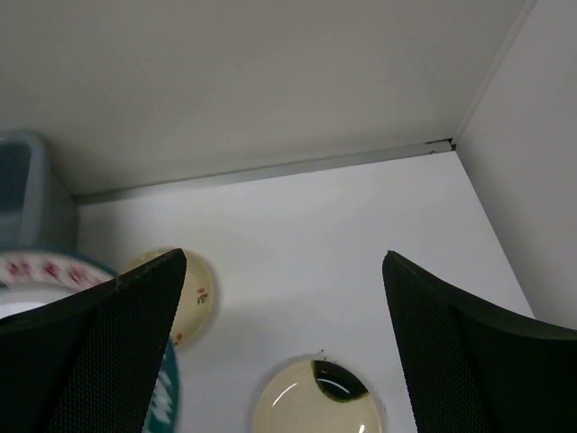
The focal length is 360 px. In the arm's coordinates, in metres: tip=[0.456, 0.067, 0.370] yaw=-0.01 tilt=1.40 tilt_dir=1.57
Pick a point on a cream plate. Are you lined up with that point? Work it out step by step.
Cream plate: at (315, 396)
Going straight down, the gripper lands at: (307, 367)
Error right in the image ≈ 0.010 m
Error up in the image ≈ -0.033 m
Image right, in the arm's axes = (cos(yaw), sin(yaw)) = (cos(-0.01), sin(-0.01)) = (1.000, -0.010)
Image up, in the arm's axes = (-sin(yaw), cos(yaw)) = (0.010, 1.000)
Move = error right × image right + error up × image up = 0.010 × (1.000, -0.010) + (-0.033) × (0.010, 1.000) = (0.010, -0.033) m
Goal = tip + move = (0.456, 0.067) + (0.010, -0.033) = (0.466, 0.034) m
Distance to move = √(0.010² + (-0.033)²) = 0.034 m
Lined up (within 0.02 m)? 0.034 ≥ 0.02, so no
